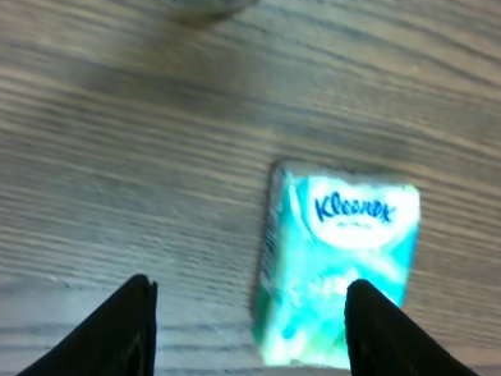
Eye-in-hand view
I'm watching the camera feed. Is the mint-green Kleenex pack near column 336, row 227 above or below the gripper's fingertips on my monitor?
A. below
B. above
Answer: B. above
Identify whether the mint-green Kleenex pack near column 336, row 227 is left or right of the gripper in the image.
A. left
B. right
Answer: B. right
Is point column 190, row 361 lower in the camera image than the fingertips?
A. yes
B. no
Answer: A. yes
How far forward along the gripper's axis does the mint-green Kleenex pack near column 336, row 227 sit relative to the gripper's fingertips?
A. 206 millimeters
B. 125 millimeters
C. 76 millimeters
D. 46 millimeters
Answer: D. 46 millimeters
